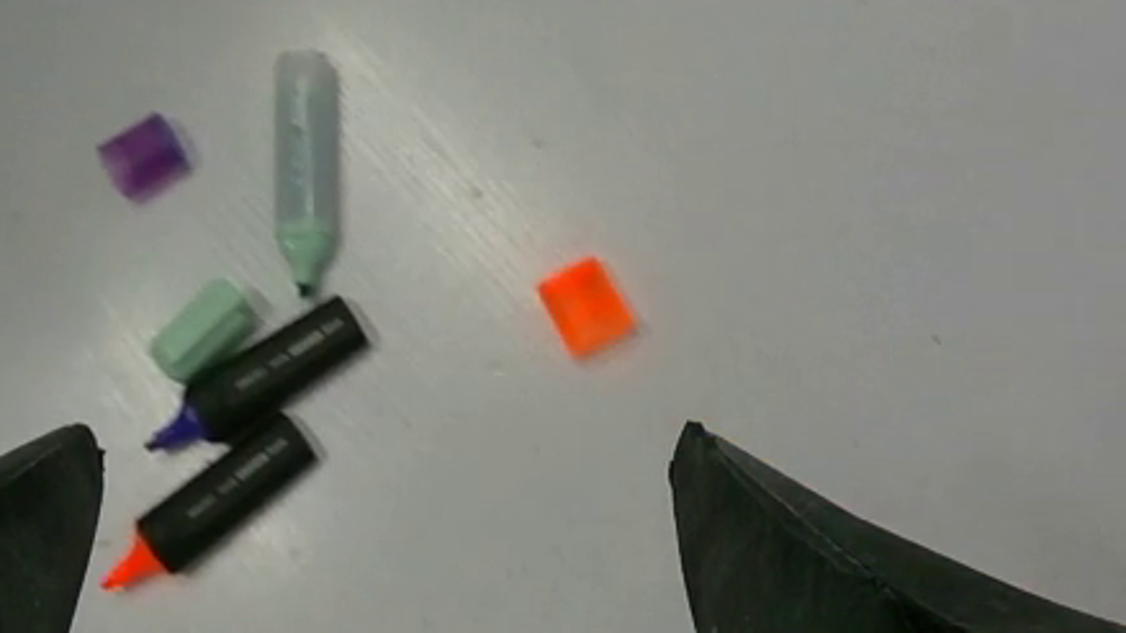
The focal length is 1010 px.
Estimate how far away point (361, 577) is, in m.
0.39
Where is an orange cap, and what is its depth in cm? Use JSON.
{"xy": [582, 297], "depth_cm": 38.5}
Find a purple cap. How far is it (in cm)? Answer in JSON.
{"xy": [147, 155], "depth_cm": 42.4}
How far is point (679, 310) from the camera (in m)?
0.39
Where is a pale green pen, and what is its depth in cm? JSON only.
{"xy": [307, 83], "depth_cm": 41.9}
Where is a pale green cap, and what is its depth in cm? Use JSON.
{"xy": [217, 322], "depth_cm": 40.4}
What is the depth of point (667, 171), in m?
0.40
